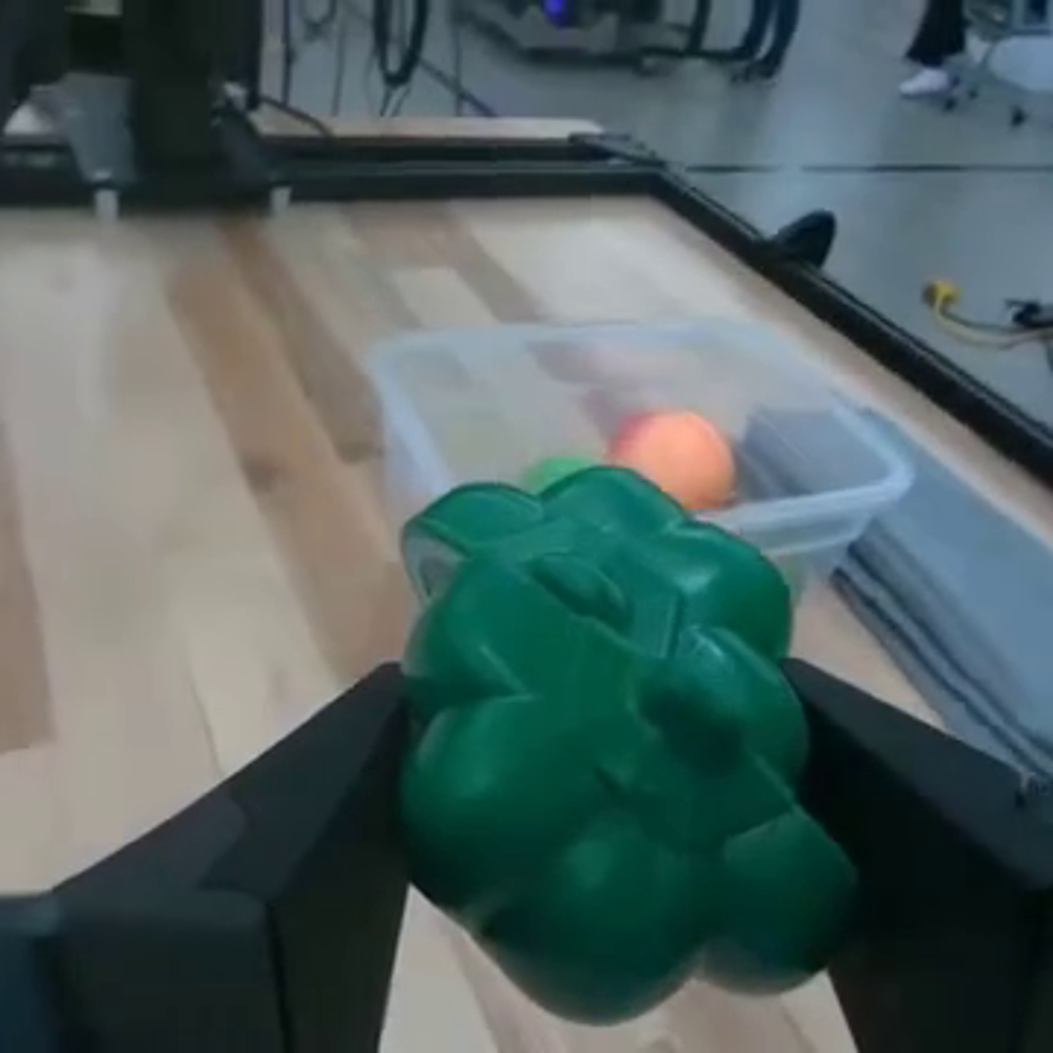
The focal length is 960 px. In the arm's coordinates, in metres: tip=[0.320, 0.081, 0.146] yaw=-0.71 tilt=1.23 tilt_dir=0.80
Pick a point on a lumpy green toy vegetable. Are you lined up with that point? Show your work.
Lumpy green toy vegetable: at (621, 729)
Going straight down, the gripper lands at: (592, 696)
Offset right in the picture ≈ -0.004 m
Offset up in the picture ≈ -0.020 m
Picture right, in the arm's axes = (cos(yaw), sin(yaw)) = (cos(-0.71), sin(-0.71)) = (0.758, -0.652)
Picture up, in the arm's axes = (-sin(yaw), cos(yaw)) = (0.652, 0.758)
Move = offset right · picture right + offset up · picture up = -0.004 · (0.758, -0.652) + (-0.020) · (0.652, 0.758) = (-0.016, -0.013) m
New position = tip + move = (0.320, 0.081) + (-0.016, -0.013) = (0.304, 0.068) m
Distance to move = √((-0.016)² + (-0.013)²) = 0.021 m
Lined up (within 0.02 m)? 0.021 ≥ 0.02, so no
